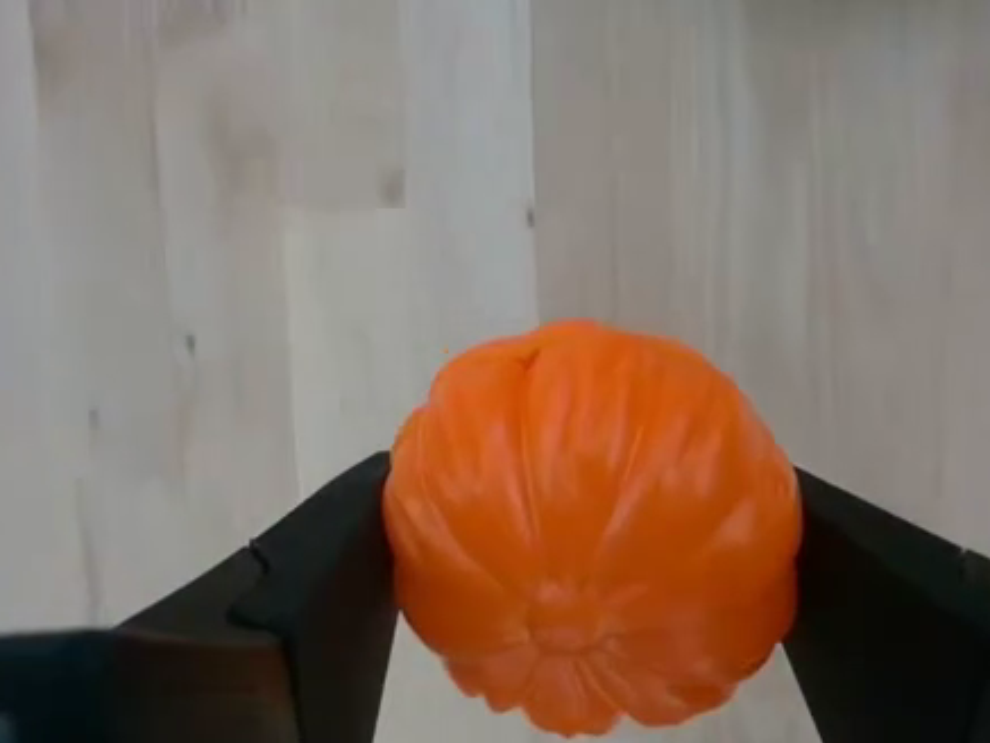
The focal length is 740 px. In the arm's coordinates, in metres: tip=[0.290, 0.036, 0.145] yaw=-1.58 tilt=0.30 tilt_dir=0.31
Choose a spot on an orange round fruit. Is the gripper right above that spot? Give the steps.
Orange round fruit: pixel (587, 528)
Spot straight below the gripper: (594, 497)
Offset right in the picture ≈ 0.000 m
Offset up in the picture ≈ 0.006 m (measured parallel to the ground, though from here the point appears below the landing spot)
Picture right, in the arm's axes = (cos(yaw), sin(yaw)) = (cos(-1.58), sin(-1.58)) = (-0.009, -1.000)
Picture up, in the arm's axes = (-sin(yaw), cos(yaw)) = (1.000, -0.009)
Move = offset right × picture right + offset up × picture up = 0.000 × (-0.009, -1.000) + 0.006 × (1.000, -0.009) = (0.006, 0.000) m
New position = tip + move = (0.290, 0.036) + (0.006, 0.000) = (0.296, 0.036) m
Length of the move = √(0.006² + 0.000²) = 0.006 m
Lined up (within 0.02 m)? 0.006 < 0.02, so yes
